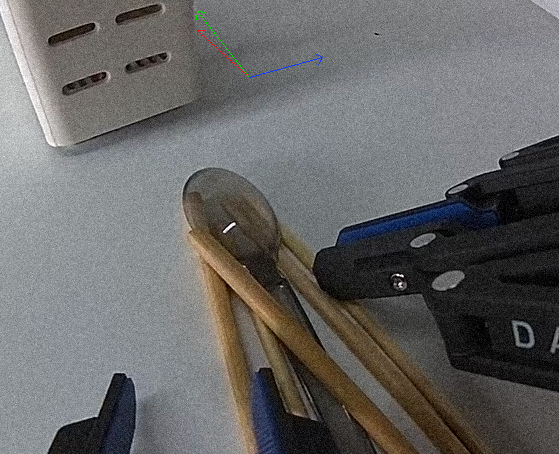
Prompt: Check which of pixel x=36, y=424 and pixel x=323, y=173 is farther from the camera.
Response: pixel x=323, y=173

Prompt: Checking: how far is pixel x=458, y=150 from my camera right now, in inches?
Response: 9.4 inches

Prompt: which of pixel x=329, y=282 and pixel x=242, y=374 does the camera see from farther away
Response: pixel x=329, y=282

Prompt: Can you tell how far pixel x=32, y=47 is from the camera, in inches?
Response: 6.0 inches

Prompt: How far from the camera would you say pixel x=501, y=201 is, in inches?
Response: 5.6 inches

